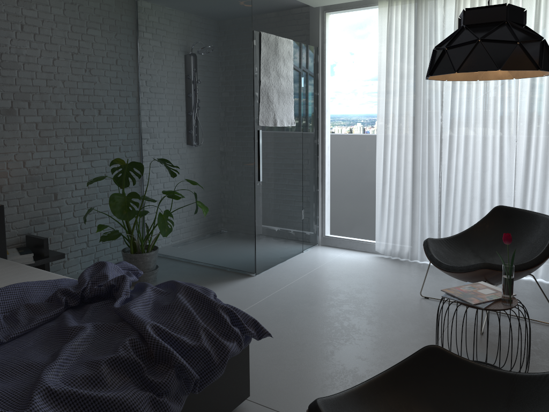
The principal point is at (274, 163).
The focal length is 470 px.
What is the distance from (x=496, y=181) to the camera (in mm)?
4091

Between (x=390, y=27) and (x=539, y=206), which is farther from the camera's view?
(x=390, y=27)

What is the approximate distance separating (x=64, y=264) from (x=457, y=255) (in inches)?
128

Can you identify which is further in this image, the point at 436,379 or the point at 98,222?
the point at 98,222

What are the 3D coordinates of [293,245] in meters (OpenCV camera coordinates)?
(0.19, 0.81, 4.68)

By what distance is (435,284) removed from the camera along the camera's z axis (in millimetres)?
3891

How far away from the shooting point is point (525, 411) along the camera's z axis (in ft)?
5.08

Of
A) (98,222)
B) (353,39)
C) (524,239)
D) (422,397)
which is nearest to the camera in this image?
(422,397)

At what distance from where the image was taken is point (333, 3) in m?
4.61

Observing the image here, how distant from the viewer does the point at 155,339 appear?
5.54 ft

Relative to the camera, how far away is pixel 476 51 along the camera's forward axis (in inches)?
84.2

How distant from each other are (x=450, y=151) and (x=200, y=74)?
2346 mm

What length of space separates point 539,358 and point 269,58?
9.63 feet

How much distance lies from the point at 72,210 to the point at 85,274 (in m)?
2.12

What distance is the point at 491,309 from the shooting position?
230 cm

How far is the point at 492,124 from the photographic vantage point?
407 centimetres

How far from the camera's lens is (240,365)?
2212 millimetres

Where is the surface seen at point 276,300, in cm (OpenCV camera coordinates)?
(2, 103, 357)

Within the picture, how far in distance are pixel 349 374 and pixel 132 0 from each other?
3862 mm

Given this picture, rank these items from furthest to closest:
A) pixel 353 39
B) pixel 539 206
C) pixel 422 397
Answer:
pixel 353 39 → pixel 539 206 → pixel 422 397

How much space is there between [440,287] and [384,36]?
232 centimetres

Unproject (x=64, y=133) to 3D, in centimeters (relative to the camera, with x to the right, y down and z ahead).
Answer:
(-181, -26, 407)
